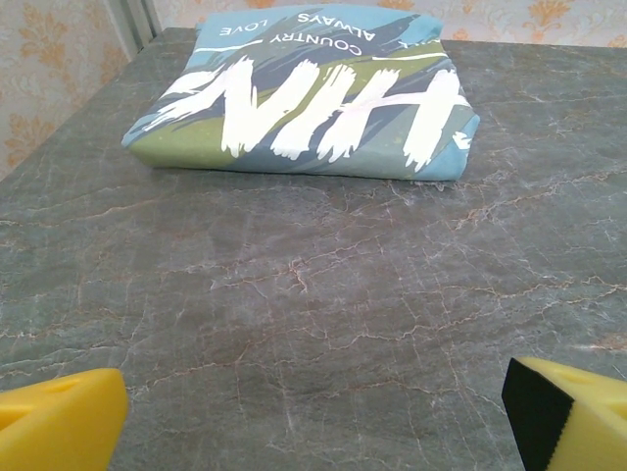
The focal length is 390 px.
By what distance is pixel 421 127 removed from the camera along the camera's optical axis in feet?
0.756

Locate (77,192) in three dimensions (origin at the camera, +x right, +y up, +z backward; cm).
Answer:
(-15.5, 2.9, -25.7)

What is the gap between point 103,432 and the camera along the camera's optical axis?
0.088 m

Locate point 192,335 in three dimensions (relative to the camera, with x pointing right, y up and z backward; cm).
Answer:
(-5.6, -4.7, -18.5)

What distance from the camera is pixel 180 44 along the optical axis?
400 mm

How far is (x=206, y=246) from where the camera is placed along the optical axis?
22.0cm

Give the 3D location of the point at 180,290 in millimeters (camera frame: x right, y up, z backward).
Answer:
(-67, -29, -202)

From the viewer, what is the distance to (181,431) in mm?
157

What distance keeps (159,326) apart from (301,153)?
0.123 meters

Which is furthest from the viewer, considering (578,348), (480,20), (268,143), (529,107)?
(480,20)

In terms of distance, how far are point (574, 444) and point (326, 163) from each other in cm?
18.5

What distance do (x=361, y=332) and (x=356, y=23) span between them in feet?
0.889

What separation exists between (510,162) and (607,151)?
2.67 inches

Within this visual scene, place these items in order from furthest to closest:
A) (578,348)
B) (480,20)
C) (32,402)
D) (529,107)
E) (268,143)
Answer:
(480,20)
(529,107)
(268,143)
(578,348)
(32,402)

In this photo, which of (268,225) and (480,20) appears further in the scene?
(480,20)

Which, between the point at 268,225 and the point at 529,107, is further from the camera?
the point at 529,107

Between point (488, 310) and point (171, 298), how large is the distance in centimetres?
15.8

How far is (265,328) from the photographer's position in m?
0.186

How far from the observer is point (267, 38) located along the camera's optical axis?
1.008ft

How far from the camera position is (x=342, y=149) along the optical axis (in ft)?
0.747

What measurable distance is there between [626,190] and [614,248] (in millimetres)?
53

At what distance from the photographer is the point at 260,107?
0.246 m

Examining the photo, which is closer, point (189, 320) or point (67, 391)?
point (67, 391)
